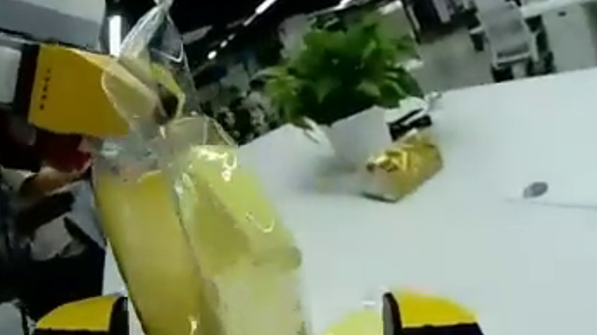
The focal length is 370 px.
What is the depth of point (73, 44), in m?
0.185
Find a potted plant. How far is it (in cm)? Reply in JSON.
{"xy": [345, 75], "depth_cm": 74.5}
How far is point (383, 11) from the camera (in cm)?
509.3
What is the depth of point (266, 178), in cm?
113.7
